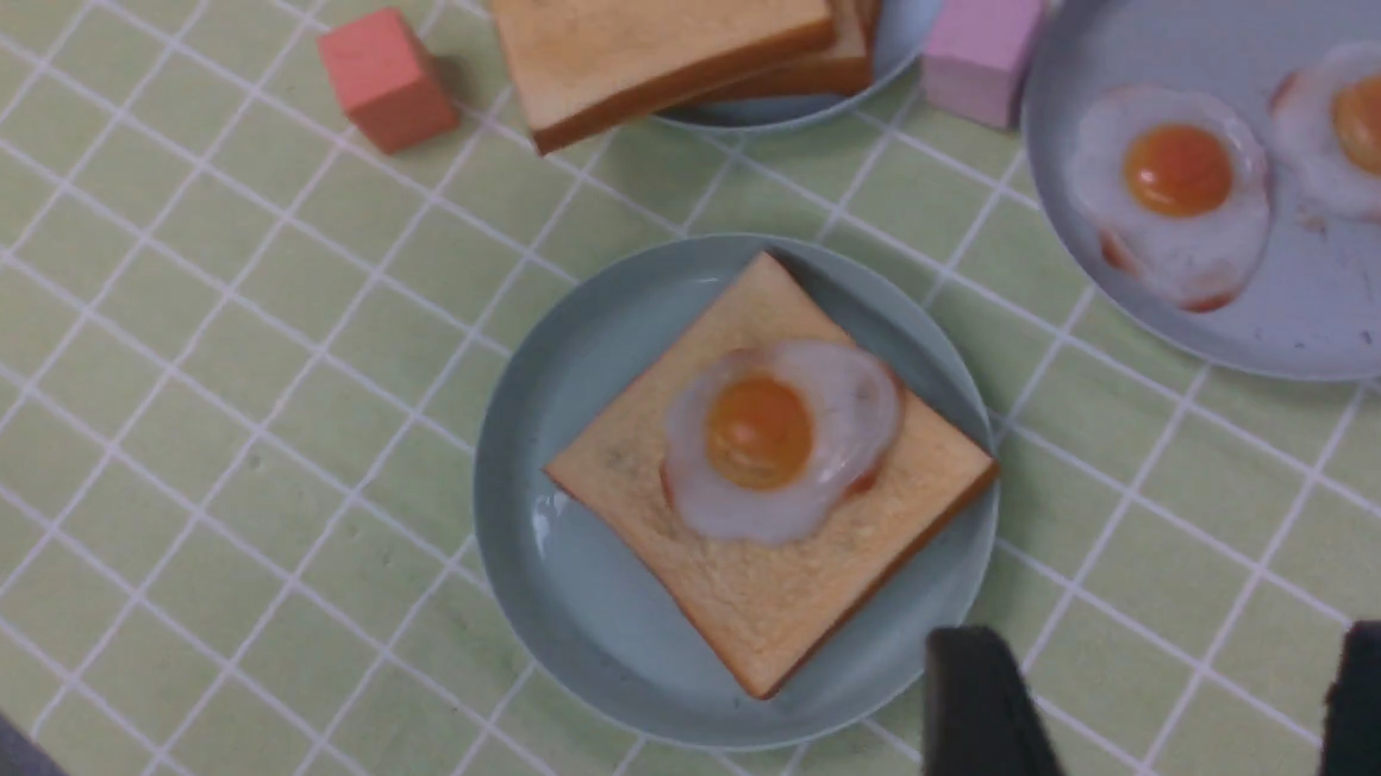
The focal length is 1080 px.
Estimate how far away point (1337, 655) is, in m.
0.362
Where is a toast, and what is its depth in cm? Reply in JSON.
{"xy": [611, 57], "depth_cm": 38.9}
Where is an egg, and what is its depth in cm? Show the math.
Location: (1167, 162)
Endpoints: (1068, 166), (1269, 222)
Size in pixels = √((1269 - 1068)² + (222 - 166)²) = 209 px
True size ≈ 7.4 cm
Distance from the camera = focal length · true size / size in pixels = 1080 · 7.4 / 209 = 38.2 cm
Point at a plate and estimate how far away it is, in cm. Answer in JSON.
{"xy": [605, 632], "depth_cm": 39.3}
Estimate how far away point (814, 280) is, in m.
0.405
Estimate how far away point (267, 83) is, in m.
0.468
